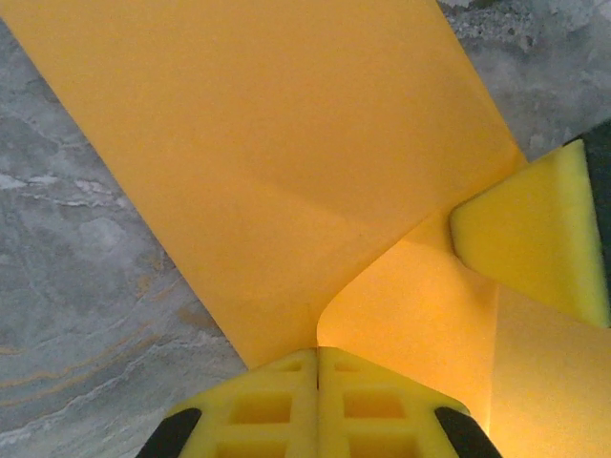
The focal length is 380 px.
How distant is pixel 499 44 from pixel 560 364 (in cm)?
9.8

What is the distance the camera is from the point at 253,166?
93mm

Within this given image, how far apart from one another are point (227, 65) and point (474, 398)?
111 millimetres

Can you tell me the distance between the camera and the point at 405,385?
0.230 ft

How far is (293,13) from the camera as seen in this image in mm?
96

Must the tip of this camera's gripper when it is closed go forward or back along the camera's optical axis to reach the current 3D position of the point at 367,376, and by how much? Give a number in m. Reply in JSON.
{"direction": "back", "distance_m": 0.019}

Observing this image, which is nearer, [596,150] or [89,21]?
[596,150]

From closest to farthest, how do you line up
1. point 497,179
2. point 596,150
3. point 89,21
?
point 596,150, point 89,21, point 497,179

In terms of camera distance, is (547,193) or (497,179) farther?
(497,179)

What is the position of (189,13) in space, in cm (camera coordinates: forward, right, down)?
(9.0, -2.9, -5.3)

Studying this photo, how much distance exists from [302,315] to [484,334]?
2.10 inches

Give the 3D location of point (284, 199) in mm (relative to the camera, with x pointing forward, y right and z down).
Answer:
(94, -7, -7)

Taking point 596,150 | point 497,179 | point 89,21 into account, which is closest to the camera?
point 596,150

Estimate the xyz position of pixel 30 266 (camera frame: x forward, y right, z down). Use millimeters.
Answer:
(82, -62, 8)

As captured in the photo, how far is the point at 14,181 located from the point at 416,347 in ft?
0.34

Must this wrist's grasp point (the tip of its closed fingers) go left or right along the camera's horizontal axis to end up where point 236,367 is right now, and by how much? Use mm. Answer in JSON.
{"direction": "left", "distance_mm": 19}

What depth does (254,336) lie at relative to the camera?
9.2 cm

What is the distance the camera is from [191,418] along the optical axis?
2.38 inches

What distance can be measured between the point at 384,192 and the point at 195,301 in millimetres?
56

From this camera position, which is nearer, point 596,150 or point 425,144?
point 596,150

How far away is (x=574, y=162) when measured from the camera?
0.07 meters

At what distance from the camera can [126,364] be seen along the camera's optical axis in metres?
0.09

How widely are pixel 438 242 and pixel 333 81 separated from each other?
0.05m

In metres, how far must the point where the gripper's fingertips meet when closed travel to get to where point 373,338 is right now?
0.02

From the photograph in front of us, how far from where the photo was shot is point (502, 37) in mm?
110

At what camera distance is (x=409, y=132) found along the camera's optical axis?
4.03 inches

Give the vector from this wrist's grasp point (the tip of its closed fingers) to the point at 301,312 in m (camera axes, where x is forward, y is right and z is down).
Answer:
(0.001, -0.004, -0.014)
